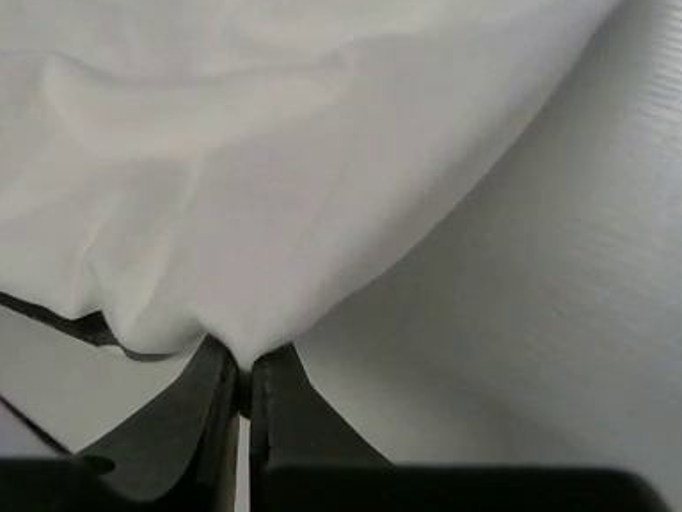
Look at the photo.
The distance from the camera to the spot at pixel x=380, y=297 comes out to 28.5 centimetres.
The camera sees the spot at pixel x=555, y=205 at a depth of 25.3 centimetres.
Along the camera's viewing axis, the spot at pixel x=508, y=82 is 18.8 centimetres out.
